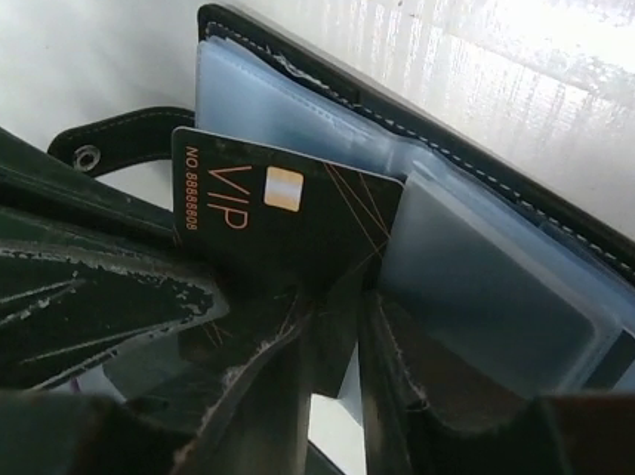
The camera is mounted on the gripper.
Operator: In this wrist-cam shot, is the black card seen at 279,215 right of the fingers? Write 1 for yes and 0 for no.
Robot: 0
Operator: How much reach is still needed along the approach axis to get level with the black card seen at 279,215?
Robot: Approx. 1.2 cm.
